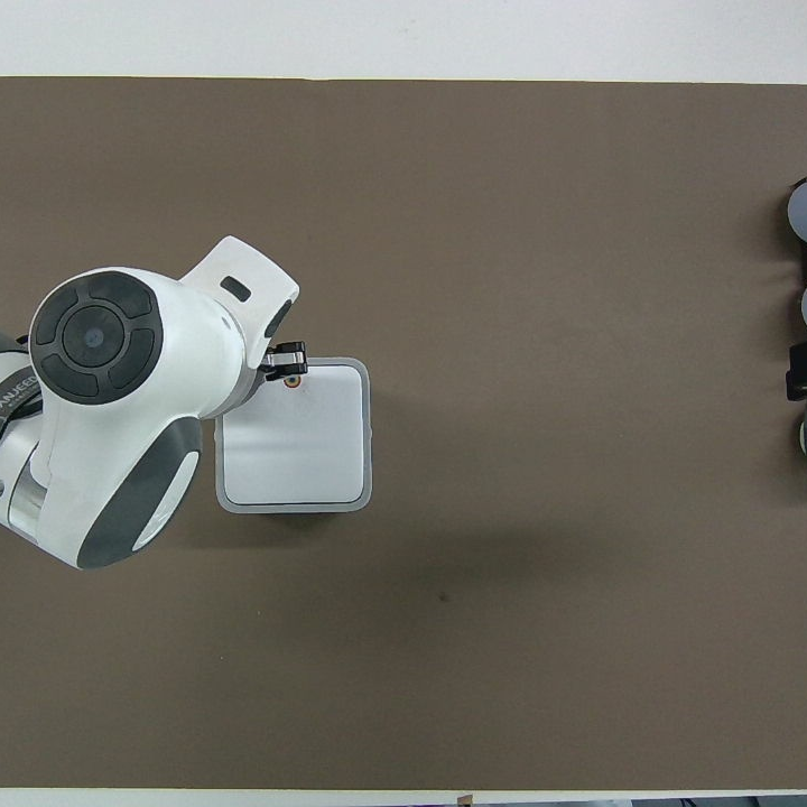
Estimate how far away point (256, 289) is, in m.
0.520
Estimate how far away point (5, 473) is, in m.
0.424
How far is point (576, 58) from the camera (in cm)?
90.8
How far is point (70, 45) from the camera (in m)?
0.908
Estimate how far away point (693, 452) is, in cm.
84.9
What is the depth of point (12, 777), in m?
0.815
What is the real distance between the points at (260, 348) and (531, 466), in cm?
44.3
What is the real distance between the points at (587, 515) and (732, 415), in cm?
19.6
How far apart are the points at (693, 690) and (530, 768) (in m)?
0.192
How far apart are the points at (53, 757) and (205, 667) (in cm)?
18.6
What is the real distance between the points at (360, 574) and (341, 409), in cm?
21.2
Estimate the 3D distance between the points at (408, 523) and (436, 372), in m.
0.171
